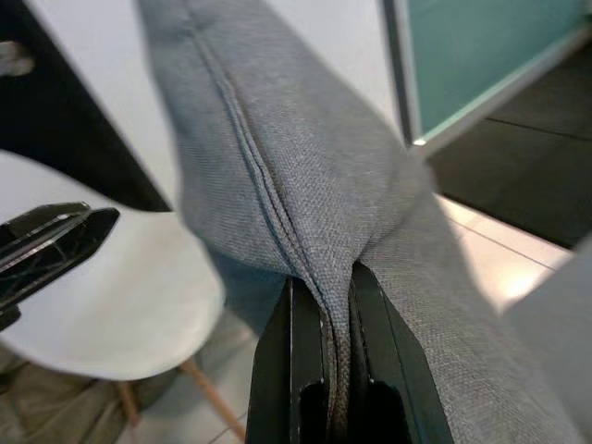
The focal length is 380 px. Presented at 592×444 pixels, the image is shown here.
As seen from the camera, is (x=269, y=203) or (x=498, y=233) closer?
(x=269, y=203)

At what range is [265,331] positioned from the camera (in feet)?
0.253

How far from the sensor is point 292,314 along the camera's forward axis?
78 millimetres

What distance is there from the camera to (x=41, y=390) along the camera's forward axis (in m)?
0.792

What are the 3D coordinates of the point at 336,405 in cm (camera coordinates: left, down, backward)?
(-0.8, 3.7, -7.3)

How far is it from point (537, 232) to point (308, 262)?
42.89 inches

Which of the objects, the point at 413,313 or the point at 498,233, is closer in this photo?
the point at 413,313

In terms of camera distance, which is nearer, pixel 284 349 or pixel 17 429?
pixel 284 349

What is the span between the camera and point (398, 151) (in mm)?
158

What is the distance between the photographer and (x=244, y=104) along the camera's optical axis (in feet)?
0.383

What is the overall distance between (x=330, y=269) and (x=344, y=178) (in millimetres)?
35

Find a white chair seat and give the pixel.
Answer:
[103, 306]

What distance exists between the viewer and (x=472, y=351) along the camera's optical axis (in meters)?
0.105

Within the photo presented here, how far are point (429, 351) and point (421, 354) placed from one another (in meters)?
0.033

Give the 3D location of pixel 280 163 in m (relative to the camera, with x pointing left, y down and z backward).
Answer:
(0.005, -0.015, -0.103)

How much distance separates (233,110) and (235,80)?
1.5 cm

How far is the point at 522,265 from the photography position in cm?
92.6

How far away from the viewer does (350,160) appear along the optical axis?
0.121 metres

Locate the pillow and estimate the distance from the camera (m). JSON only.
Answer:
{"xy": [278, 177], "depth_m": 0.101}
